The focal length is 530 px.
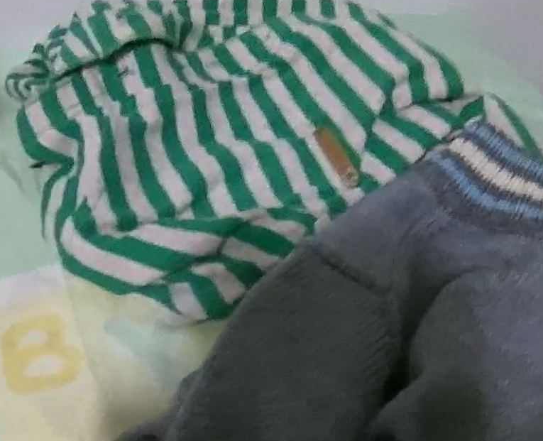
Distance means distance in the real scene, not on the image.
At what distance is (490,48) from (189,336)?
0.48m

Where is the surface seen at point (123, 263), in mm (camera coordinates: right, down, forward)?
(-62, 17, 216)

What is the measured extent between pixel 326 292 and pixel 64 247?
0.12 m

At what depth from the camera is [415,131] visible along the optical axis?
258 mm

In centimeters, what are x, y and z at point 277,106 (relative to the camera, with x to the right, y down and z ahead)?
(0.3, -6.4, 29.1)

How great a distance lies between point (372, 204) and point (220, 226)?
0.214 ft

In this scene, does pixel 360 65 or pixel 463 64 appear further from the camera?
pixel 463 64

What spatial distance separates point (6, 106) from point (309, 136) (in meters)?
0.21

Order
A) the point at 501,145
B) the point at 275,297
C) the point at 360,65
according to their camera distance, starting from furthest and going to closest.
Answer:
the point at 360,65 > the point at 501,145 > the point at 275,297

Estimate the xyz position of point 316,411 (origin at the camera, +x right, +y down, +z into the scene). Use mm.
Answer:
(13, 54, 144)

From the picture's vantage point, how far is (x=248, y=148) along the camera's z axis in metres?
0.27

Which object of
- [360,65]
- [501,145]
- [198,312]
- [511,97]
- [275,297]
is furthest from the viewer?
[511,97]

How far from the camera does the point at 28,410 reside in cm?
18.6

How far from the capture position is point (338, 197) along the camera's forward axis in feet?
0.82

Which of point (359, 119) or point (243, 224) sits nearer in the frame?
point (243, 224)

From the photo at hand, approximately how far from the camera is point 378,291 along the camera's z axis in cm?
18.6

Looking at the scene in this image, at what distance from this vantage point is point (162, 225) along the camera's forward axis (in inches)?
8.76

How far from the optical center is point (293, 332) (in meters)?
0.16

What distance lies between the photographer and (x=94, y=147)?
0.24m

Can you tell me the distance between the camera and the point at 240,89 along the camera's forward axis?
0.967 ft

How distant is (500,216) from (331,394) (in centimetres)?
12.1

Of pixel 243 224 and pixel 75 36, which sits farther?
pixel 75 36

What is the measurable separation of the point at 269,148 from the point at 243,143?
0.59 inches
